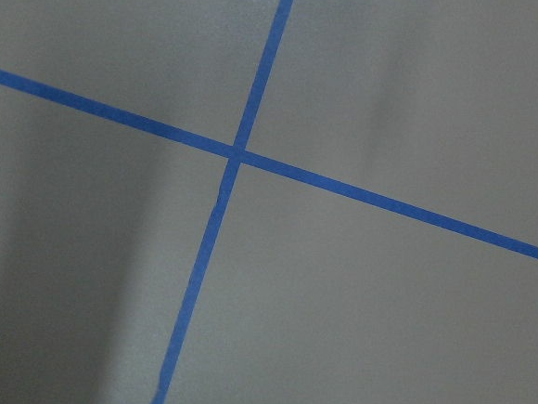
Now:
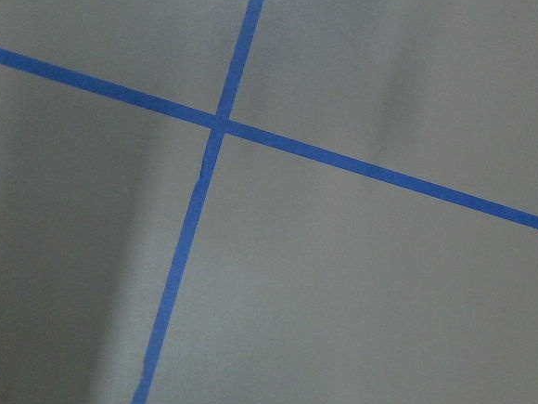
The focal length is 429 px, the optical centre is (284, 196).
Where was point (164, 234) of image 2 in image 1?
[182, 255]
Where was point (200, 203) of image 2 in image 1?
[216, 227]
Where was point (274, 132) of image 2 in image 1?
[285, 162]
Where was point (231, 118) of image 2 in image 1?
[247, 149]
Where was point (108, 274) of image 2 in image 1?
[129, 292]
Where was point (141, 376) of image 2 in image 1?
[156, 389]
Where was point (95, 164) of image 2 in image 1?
[120, 190]
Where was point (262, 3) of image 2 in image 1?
[277, 45]
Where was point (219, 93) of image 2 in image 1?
[236, 126]
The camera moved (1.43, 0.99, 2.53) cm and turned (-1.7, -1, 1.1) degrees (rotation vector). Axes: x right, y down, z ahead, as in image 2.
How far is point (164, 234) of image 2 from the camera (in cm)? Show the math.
Match in image 1: (182, 255)
Lens distortion: small
Corrected for the turn = (182, 255) rotated by (1.7, 1, -1.1) degrees = (191, 244)
Parallax in x = 191 - 164 = 27 px
Pixels from centre = 191 - 284 = -93 px
Depth = (focal length * move right - pixels from centre * move ahead) / parallax = (429 * 1.43 - (-93) * 2.53) / 27 = (613.47 - (-235.29)) / 27 = 848.76 / 27 = 31.4 cm
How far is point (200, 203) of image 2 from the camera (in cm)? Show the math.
Match in image 1: (216, 227)
Lens distortion: small
Corrected for the turn = (216, 227) rotated by (1.7, 1, -1.1) degrees = (224, 215)
Parallax in x = 224 - 200 = 24 px
Pixels from centre = 224 - 284 = -60 px
Depth = (focal length * move right - pixels from centre * move ahead) / parallax = (429 * 1.43 - (-60) * 2.53) / 24 = (613.47 - (-151.8)) / 24 = 765.27 / 24 = 31.9 cm
